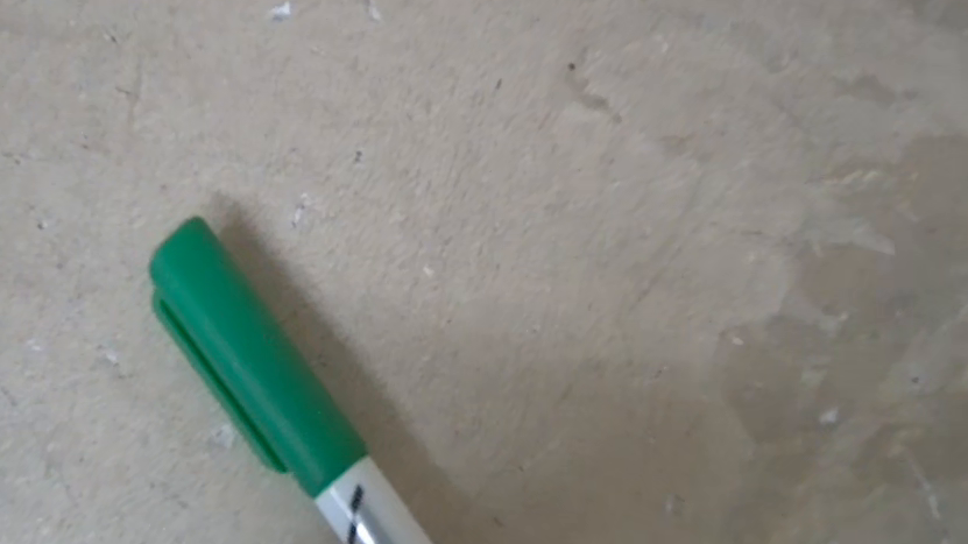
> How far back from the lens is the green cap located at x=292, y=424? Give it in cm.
About 11.3 cm
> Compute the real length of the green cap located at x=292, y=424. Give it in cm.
About 4.1 cm
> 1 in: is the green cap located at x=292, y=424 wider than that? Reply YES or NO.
NO
